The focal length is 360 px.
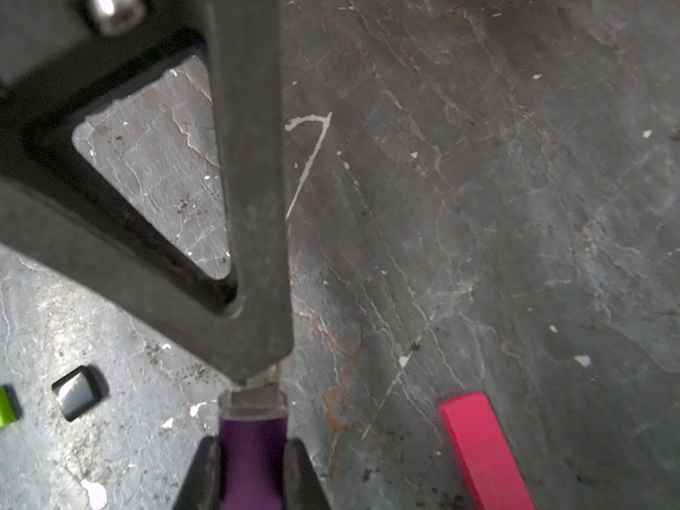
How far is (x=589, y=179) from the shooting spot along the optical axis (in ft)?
0.684

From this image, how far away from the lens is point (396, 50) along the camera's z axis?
203 millimetres

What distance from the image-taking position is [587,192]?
207mm

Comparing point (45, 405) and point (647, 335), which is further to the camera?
point (647, 335)

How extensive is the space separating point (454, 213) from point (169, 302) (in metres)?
0.157

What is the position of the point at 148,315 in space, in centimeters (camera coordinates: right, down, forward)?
(-3.4, 1.0, 5.8)

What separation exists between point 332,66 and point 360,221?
0.081m

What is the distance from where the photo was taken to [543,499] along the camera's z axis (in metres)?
0.173

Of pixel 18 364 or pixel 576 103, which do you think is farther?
pixel 576 103

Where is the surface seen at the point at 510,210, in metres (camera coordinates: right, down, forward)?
(0.078, -0.020, 0.197)

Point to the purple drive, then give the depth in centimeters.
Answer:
[252, 483], 8.4 centimeters

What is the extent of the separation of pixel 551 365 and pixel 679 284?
0.071 metres

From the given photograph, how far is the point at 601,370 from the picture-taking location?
0.189m

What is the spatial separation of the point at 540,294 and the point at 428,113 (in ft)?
0.316

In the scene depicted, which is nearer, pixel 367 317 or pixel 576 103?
pixel 367 317

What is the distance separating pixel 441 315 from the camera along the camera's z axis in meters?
0.179

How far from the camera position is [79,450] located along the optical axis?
0.133 metres

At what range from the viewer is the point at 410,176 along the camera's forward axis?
19.0cm
